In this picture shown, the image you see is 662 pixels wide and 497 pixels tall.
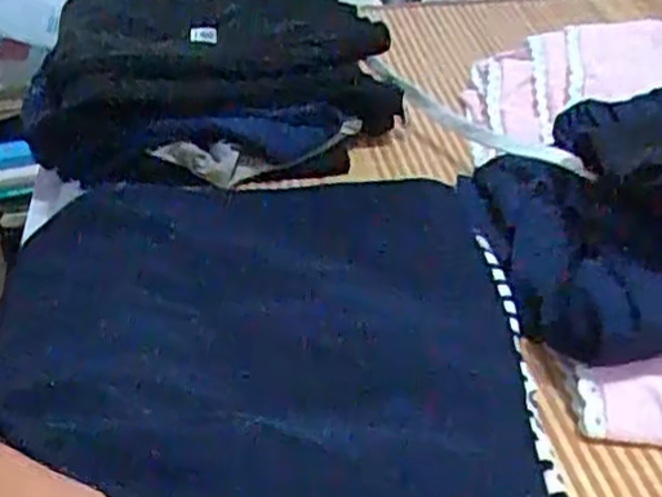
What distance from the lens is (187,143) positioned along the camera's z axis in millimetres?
617

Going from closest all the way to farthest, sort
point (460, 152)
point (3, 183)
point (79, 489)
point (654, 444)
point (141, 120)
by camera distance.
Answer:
point (79, 489) → point (654, 444) → point (141, 120) → point (460, 152) → point (3, 183)

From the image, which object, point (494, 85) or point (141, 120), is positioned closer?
point (141, 120)

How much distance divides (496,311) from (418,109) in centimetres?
23.6

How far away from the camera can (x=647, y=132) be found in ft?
1.797

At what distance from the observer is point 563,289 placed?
0.496 meters

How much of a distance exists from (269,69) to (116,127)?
0.127 m

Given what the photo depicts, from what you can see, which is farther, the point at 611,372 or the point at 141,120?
the point at 141,120

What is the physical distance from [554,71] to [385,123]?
6.41 inches

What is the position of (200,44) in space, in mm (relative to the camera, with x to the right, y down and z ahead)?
(-104, -163, 670)

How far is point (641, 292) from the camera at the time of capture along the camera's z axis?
473mm

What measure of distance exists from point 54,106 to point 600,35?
1.533 feet

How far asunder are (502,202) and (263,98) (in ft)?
0.646

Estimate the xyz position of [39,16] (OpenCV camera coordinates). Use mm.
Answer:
(-340, -272, 959)

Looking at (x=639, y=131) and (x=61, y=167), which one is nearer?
(x=639, y=131)

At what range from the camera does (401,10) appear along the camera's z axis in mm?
892

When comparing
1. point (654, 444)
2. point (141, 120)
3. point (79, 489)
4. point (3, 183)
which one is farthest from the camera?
point (3, 183)

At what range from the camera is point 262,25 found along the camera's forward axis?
26.13 inches

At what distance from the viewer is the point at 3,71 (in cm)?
115.1

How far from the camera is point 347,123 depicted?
0.678 meters

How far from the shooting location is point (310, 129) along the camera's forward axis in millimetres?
641

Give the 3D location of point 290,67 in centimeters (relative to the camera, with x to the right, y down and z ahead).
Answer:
(-3.1, -14.0, 66.1)

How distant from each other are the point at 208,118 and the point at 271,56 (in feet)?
0.274
